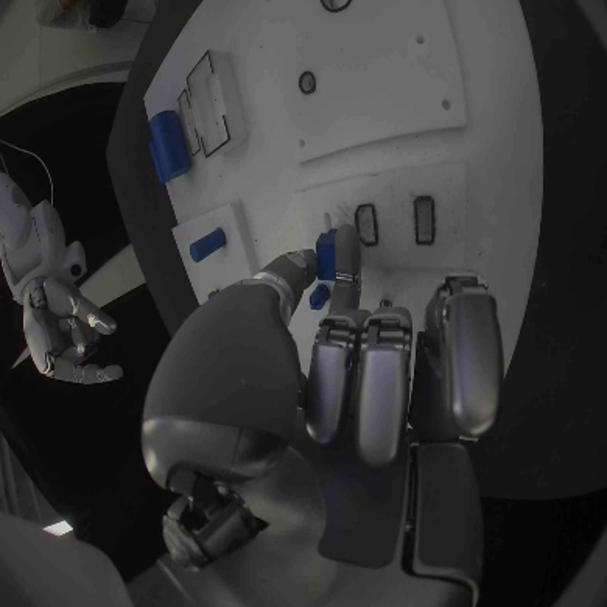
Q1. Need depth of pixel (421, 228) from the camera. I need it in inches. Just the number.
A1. 4.4

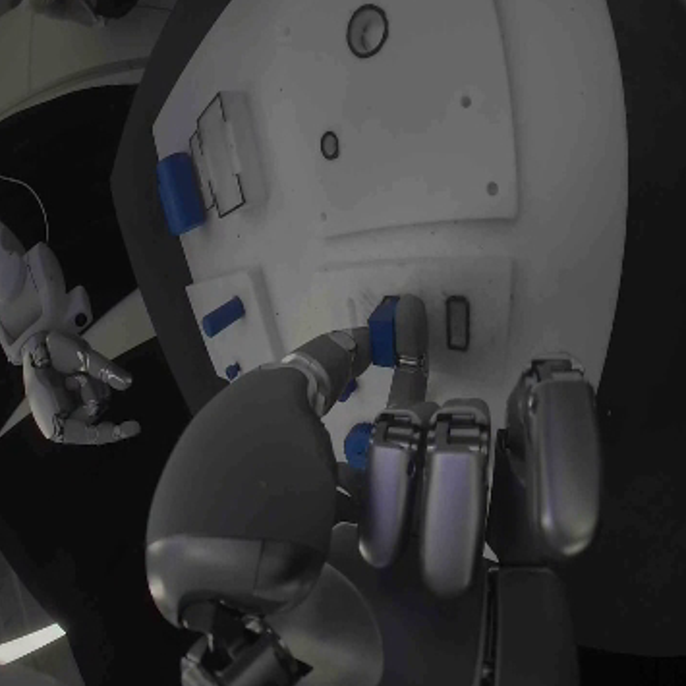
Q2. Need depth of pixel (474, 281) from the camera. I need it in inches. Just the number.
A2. 4.3

